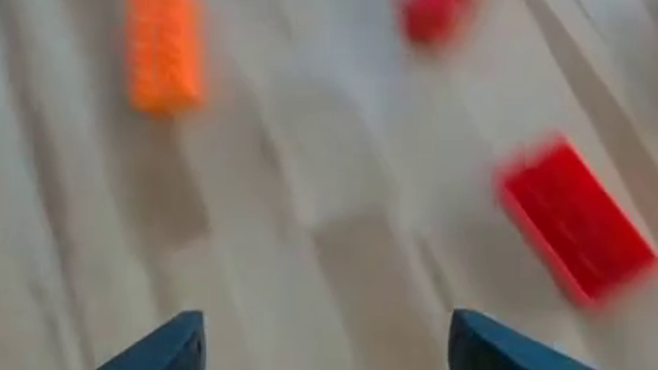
Q: A person stands in front of the camera, facing it. Which of their hands, left or right, is farther from the red block at (576, 225)?
Options: left | right
A: right
Q: After trading the spots of the red block at (576, 225) and the orange block at (165, 6), which way would the orange block at (165, 6) have moved in the picture, right or left?
Options: left | right
A: right
Q: Was the camera aimed too far left to have the orange block at (165, 6) centred?
Options: yes | no
A: no
